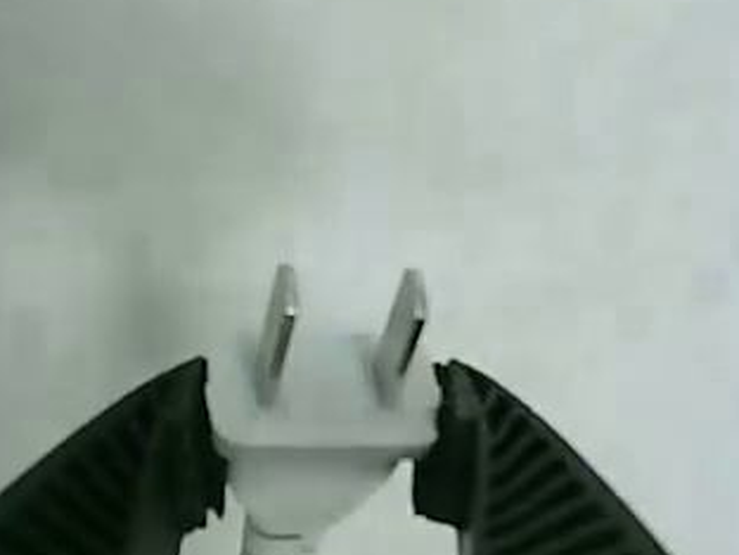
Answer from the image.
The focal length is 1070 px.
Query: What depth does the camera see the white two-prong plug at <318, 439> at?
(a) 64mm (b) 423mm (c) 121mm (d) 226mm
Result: c
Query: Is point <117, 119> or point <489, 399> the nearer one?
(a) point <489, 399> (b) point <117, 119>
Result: a
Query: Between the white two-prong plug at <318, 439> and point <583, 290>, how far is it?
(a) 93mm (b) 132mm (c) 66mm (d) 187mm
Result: c
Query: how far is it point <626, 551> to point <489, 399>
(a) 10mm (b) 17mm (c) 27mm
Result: c
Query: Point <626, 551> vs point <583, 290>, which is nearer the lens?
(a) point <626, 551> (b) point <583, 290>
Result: a
